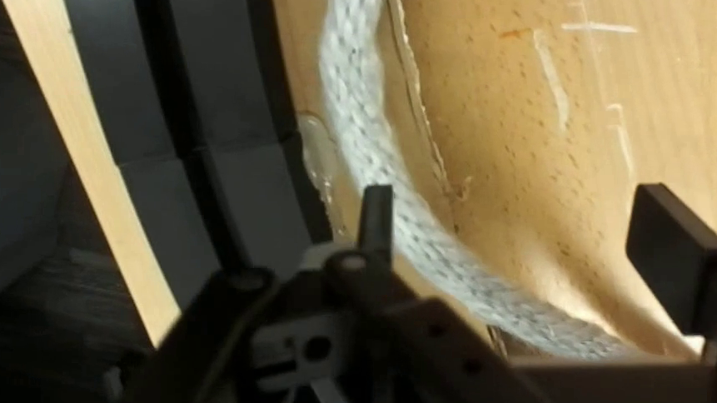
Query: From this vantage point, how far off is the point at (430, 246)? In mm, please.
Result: Approximately 206 mm.
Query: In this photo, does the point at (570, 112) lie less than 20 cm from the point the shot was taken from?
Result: Nope
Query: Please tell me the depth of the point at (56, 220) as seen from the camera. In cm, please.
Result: 151.0 cm.
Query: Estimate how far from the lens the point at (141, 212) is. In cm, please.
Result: The depth is 22.9 cm.
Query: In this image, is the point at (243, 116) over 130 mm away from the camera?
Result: Yep
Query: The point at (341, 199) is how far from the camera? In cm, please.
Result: I'd estimate 22.6 cm.
